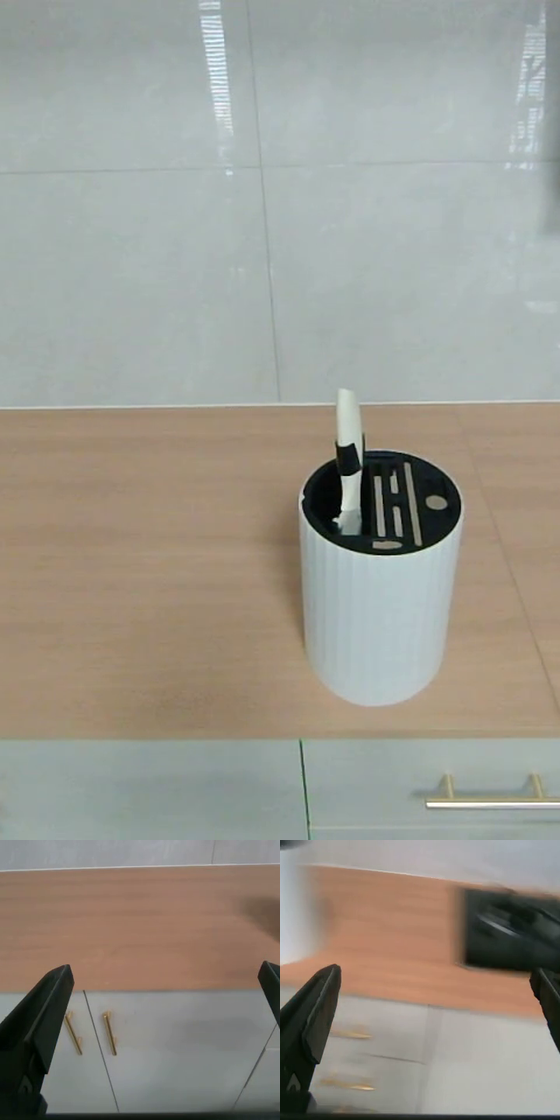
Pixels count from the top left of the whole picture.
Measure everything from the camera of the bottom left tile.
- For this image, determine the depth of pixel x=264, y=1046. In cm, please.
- Pixel x=264, y=1046 sits about 61.7 cm away.
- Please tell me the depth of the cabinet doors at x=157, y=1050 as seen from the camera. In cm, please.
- Looks like 64.1 cm.
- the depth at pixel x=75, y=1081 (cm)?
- Estimated at 80.3 cm.
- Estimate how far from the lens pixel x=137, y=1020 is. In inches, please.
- Roughly 21.6 in.
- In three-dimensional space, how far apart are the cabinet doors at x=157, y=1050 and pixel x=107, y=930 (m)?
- About 0.320 m, straight-line.
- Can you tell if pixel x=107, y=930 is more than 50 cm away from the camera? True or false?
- True
